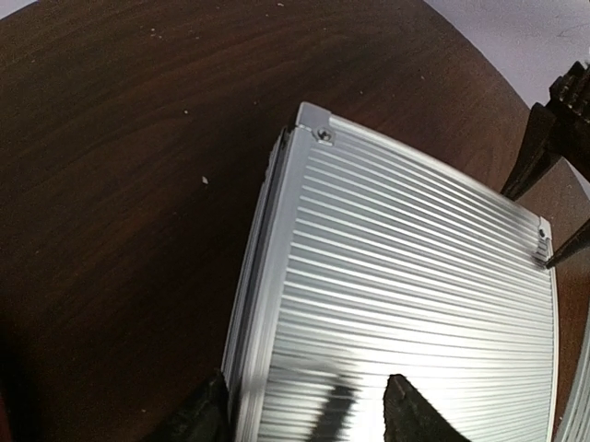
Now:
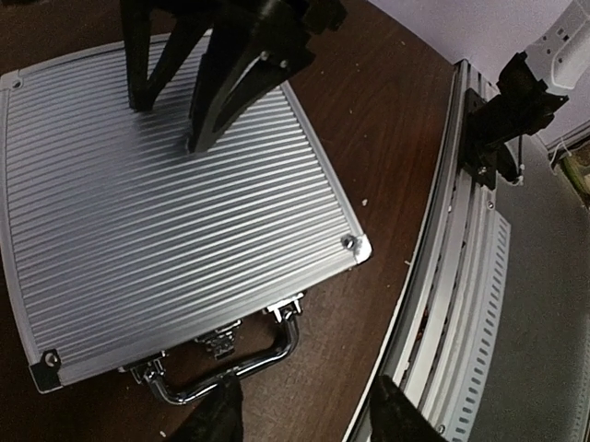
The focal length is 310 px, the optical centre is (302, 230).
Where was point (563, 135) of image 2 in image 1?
out of view
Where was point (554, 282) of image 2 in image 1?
out of view
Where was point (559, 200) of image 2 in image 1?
out of view
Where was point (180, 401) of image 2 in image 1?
out of view
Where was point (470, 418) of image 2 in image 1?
out of view
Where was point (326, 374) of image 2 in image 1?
out of view
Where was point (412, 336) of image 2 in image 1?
out of view
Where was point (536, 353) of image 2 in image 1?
out of view
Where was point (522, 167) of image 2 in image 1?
out of view
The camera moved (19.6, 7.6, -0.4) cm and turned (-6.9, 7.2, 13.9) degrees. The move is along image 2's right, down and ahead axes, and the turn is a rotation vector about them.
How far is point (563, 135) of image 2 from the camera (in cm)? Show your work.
In image 1: out of view, so can't triangulate
Depth by eye ≈ 50.3 cm
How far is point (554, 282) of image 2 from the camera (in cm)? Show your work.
In image 1: out of view, so can't triangulate
Depth by eye ≈ 38.2 cm
